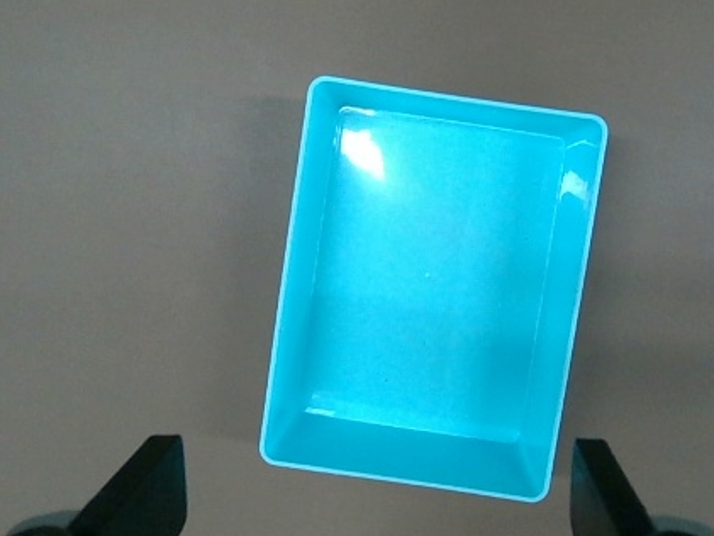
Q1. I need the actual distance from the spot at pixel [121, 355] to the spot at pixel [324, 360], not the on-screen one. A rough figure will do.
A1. Approx. 0.20 m.

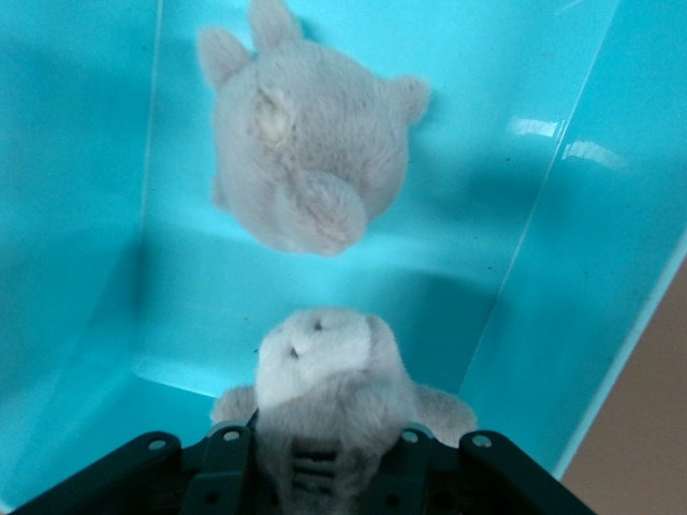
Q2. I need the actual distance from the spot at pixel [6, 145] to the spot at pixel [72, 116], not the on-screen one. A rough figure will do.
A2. Approx. 0.03 m.

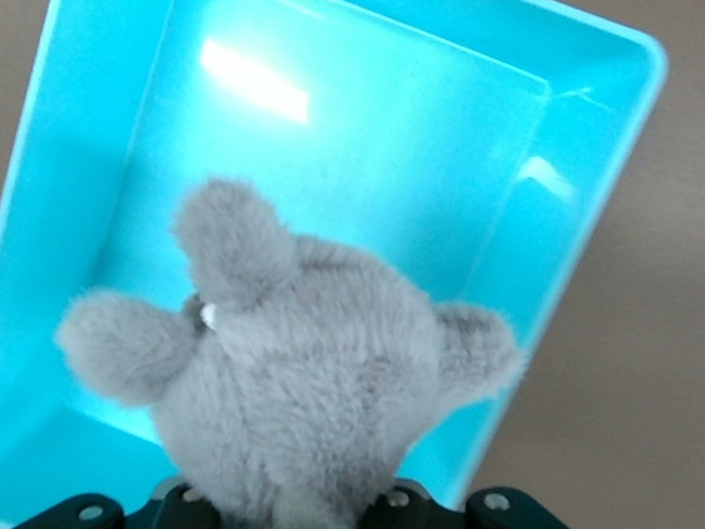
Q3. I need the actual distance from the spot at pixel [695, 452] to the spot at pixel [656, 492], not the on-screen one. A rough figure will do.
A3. Approx. 0.04 m.

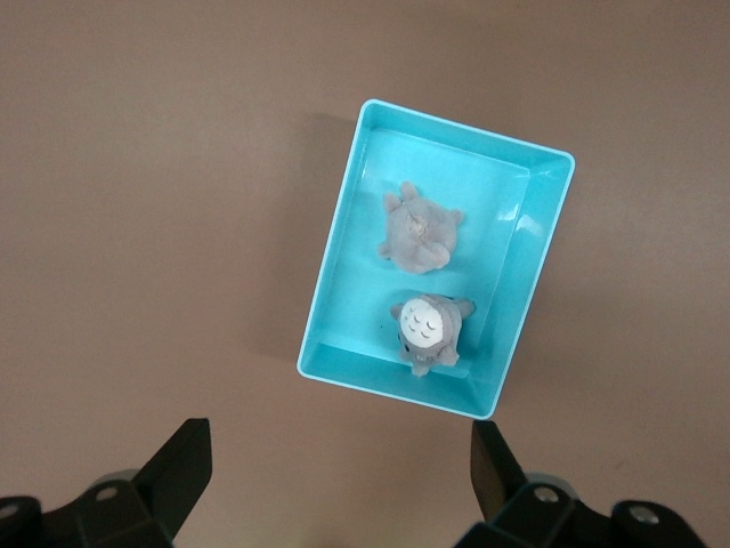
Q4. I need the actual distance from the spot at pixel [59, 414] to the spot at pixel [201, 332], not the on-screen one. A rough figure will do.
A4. Approx. 0.24 m.

